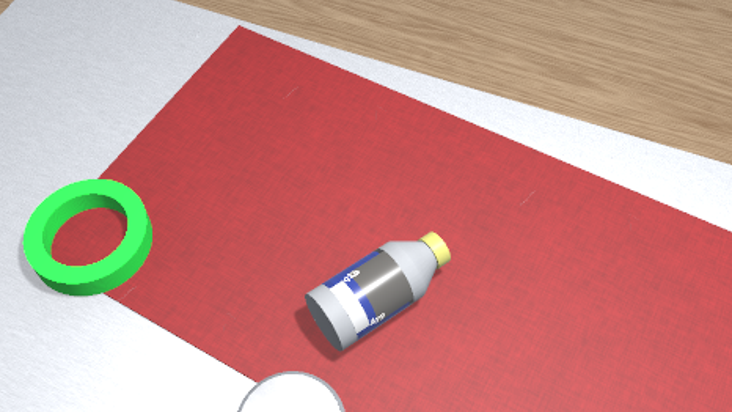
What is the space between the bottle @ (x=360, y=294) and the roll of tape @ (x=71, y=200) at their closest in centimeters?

15.7

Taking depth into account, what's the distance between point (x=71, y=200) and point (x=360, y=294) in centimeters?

29.1

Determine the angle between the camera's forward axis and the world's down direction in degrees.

33

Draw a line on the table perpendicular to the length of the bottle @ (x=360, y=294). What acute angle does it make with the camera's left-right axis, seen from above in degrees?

55

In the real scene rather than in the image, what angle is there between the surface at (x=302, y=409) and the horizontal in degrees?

0

